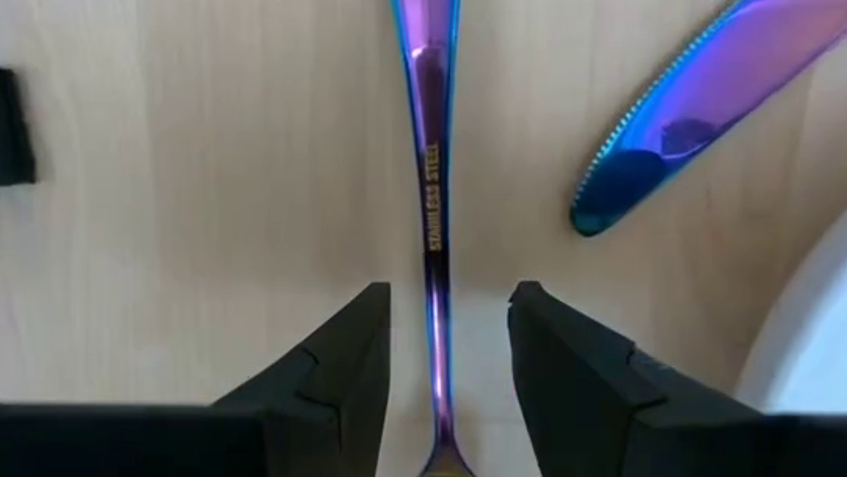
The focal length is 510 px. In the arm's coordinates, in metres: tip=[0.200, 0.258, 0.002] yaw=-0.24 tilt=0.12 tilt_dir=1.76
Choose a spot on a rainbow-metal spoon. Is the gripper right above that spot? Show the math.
Rainbow-metal spoon: at (428, 131)
Where the gripper would land: (449, 288)
Error right in the image ≈ -0.004 m
Error up in the image ≈ 0.035 m
Image right, in the arm's axes = (cos(yaw), sin(yaw)) = (cos(-0.24), sin(-0.24)) = (0.971, -0.238)
Image up, in the arm's axes = (-sin(yaw), cos(yaw)) = (0.238, 0.971)
Move = error right · image right + error up · image up = -0.004 · (0.971, -0.238) + 0.035 · (0.238, 0.971) = (0.004, 0.035) m
New position = tip + move = (0.200, 0.258) + (0.004, 0.035) = (0.204, 0.293) m
Length of the move = √(0.004² + 0.035²) = 0.035 m
Lined up (within 0.02 m)? 0.035 ≥ 0.02, so no
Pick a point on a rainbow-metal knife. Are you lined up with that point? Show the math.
Rainbow-metal knife: at (722, 76)
Where the gripper would land: (449, 288)
Error right in the image ≈ 0.055 m
Error up in the image ≈ 0.046 m
Image right, in the arm's axes = (cos(yaw), sin(yaw)) = (cos(-0.24), sin(-0.24)) = (0.971, -0.238)
Image up, in the arm's axes = (-sin(yaw), cos(yaw)) = (0.238, 0.971)
Move = error right · image right + error up · image up = 0.055 · (0.971, -0.238) + 0.046 · (0.238, 0.971) = (0.064, 0.032) m
New position = tip + move = (0.200, 0.258) + (0.064, 0.032) = (0.264, 0.290) m
Length of the move = √(0.064² + 0.032²) = 0.072 m
Lined up (within 0.02 m)? 0.072 ≥ 0.02, so no
